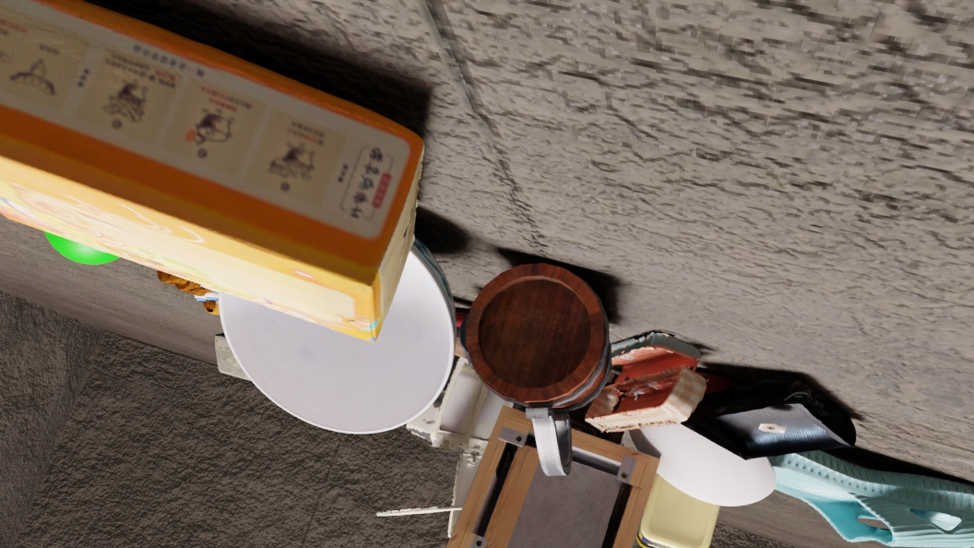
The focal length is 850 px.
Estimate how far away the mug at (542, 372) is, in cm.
52.0
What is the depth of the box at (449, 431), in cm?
81.0
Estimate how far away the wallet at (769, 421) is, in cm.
60.3
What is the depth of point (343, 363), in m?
0.482
